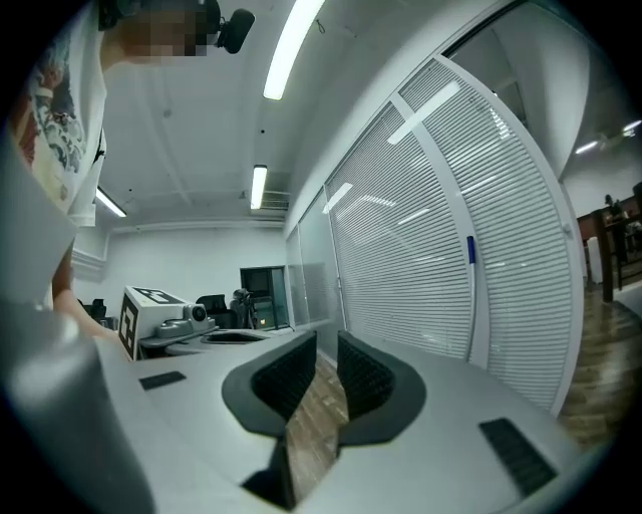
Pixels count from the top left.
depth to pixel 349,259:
1473 millimeters
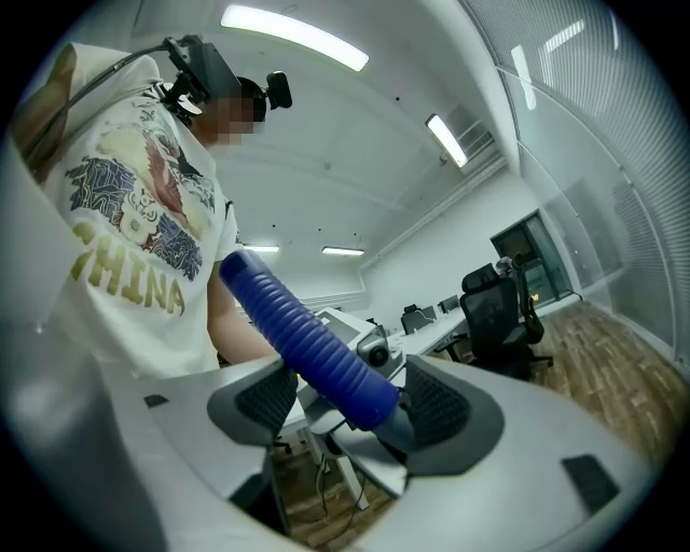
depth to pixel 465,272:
3164 millimeters
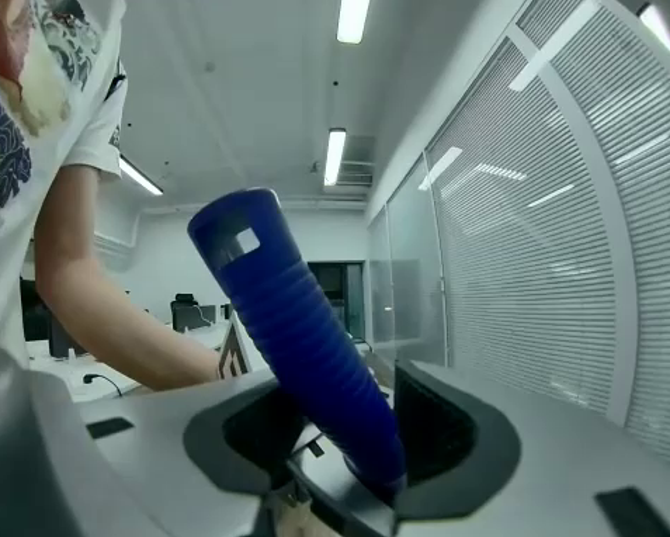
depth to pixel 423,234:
1912 millimeters
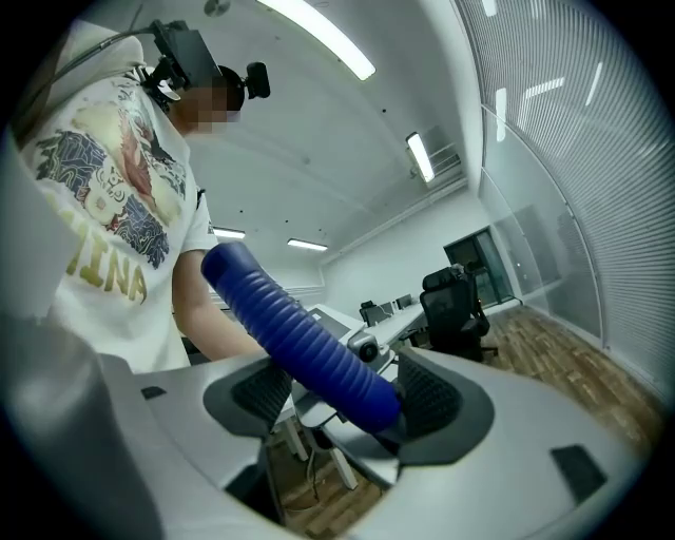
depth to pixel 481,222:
2827 millimeters
